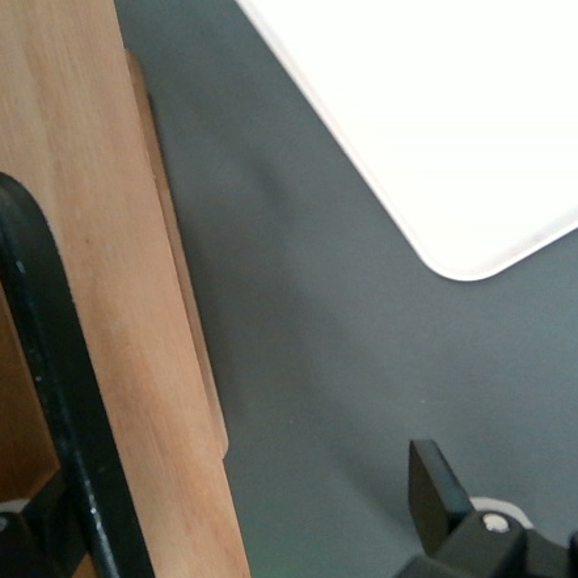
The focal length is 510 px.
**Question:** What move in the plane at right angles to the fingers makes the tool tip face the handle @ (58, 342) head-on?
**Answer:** The end effector points straight at the handle @ (58, 342) after shifting 4.0 cm left and 4.4 cm up.

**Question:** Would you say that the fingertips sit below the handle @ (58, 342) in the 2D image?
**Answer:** Yes.

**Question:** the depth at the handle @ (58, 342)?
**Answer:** As far as I can tell, the handle @ (58, 342) is 11.1 cm from the camera.

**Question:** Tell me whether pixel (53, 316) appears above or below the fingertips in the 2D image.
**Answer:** In the 2D image, pixel (53, 316) is above the fingertips.

